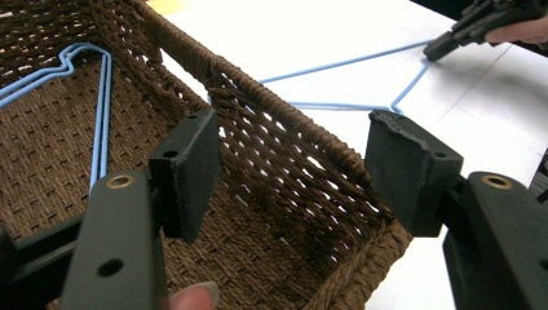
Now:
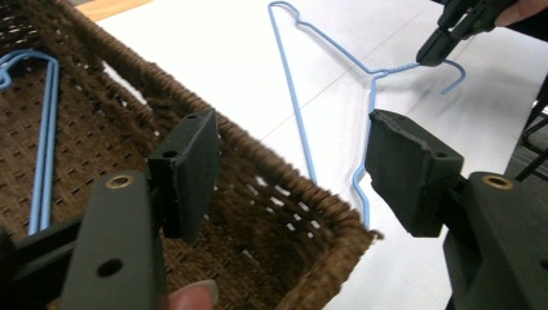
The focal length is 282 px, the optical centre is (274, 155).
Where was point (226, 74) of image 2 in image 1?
[263, 76]
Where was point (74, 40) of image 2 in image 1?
[140, 35]
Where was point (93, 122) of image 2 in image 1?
[142, 111]
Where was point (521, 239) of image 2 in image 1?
on the gripper
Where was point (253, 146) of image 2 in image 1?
[319, 131]
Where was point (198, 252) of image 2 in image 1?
[239, 235]
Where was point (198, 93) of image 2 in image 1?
hidden
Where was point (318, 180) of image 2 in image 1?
hidden
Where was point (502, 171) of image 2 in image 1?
[526, 184]
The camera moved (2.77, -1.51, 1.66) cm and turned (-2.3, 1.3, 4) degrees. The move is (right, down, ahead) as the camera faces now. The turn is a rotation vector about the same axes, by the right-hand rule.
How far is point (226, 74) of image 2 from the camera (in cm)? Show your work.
Same point in image 1: (263, 76)
Lens distortion: small
With the camera's turn undone = (263, 76) rotated by (2.3, -1.3, -4) degrees = (250, 65)
Disparity in x = 250 - 226 = 24 px
Pixels from centre = 250 - 274 = -24 px
Depth = (focal length × move right - pixels from centre × move ahead) / disparity = (282 × 2.77 - (-24) × 1.66) / 24 = (781.14 - (-39.84)) / 24 = 820.98 / 24 = 34.2 cm
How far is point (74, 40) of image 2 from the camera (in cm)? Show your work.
Same point in image 1: (140, 35)
Lens distortion: small
With the camera's turn undone = (140, 35) rotated by (2.3, -1.3, -4) degrees = (121, 30)
Disparity in x = 121 - 74 = 47 px
Pixels from centre = 121 - 274 = -153 px
Depth = (focal length × move right - pixels from centre × move ahead) / disparity = (282 × 2.77 - (-153) × 1.66) / 47 = (781.14 - (-253.98)) / 47 = 1035.12 / 47 = 22.0 cm
